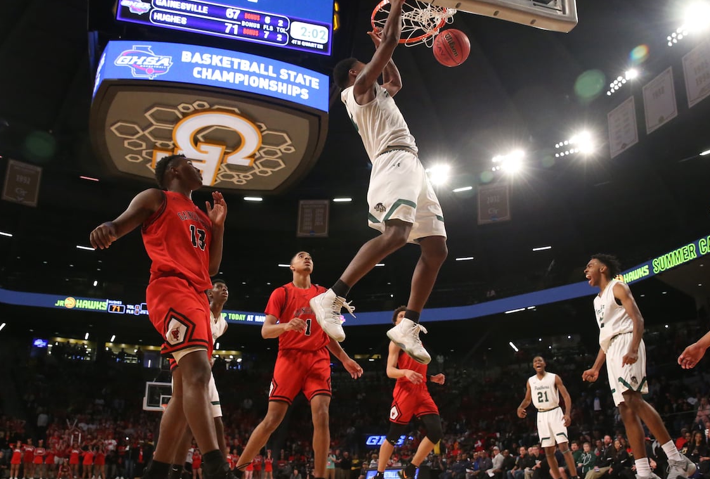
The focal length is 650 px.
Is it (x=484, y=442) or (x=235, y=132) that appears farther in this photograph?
(x=484, y=442)

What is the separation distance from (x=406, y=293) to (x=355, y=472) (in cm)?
906

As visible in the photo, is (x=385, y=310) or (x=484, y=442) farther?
(x=385, y=310)

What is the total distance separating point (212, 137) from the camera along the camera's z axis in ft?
50.2

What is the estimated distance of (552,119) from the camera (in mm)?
22334

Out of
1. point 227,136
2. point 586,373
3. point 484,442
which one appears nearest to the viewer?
point 586,373

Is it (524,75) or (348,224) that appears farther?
(348,224)

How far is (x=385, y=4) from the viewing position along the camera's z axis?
212 inches

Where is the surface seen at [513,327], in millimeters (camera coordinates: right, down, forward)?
(6881, 3807, 28054)

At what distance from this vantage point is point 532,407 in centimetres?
2319

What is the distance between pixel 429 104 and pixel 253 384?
14951mm

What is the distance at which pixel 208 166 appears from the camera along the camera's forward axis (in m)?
16.6

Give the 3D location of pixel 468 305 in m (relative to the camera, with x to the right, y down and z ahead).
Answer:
(4.62, 2.69, 26.37)

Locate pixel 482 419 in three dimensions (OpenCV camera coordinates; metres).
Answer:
(4.77, 6.71, 24.26)

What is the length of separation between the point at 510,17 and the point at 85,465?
1991 centimetres

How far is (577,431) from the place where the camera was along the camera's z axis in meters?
19.6

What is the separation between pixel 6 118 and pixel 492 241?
1932cm

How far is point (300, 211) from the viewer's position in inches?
946

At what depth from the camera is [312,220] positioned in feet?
78.2

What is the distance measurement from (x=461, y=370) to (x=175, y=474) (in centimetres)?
2359

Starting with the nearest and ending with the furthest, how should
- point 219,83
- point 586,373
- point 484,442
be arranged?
1. point 586,373
2. point 219,83
3. point 484,442

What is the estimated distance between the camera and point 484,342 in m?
30.0

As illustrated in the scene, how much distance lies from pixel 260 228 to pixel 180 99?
15.1 meters
